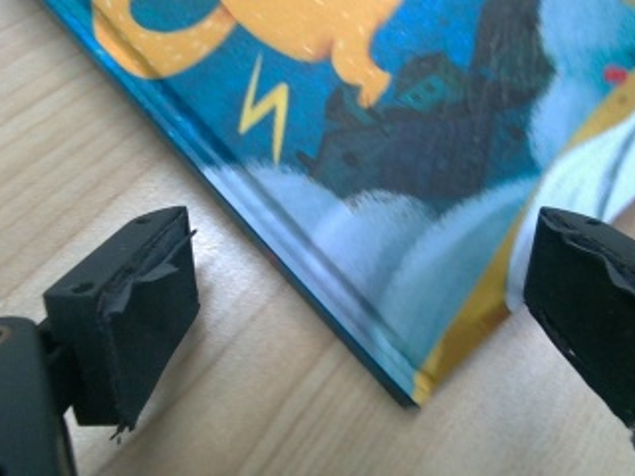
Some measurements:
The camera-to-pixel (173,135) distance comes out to 11.7 centimeters.
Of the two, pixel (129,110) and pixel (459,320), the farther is pixel (129,110).
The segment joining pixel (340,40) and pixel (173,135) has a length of 5.5 centimeters.
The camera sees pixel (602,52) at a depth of 13.2 centimeters.
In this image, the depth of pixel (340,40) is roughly 12.4 centimeters.
